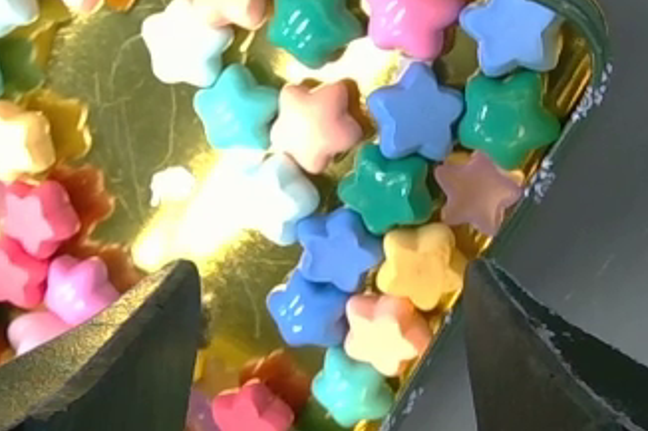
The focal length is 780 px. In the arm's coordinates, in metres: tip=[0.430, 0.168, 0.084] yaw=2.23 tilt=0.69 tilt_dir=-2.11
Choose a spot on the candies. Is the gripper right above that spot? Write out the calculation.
Candies: pixel (311, 116)
Spot straight below the gripper: (386, 212)
Offset right in the picture ≈ -0.020 m
Offset up in the picture ≈ 0.022 m
Picture right, in the arm's axes = (cos(yaw), sin(yaw)) = (cos(2.23), sin(2.23)) = (-0.612, 0.790)
Picture up, in the arm's axes = (-sin(yaw), cos(yaw)) = (-0.790, -0.612)
Move = offset right * picture right + offset up * picture up = -0.020 * (-0.612, 0.790) + 0.022 * (-0.790, -0.612) = (-0.005, -0.029) m
Target = tip + move = (0.430, 0.168) + (-0.005, -0.029) = (0.425, 0.139) m
Distance to move = sqrt((-0.005)^2 + (-0.029)^2) = 0.029 m
Lined up (within 0.02 m)? 0.029 >= 0.02, so no
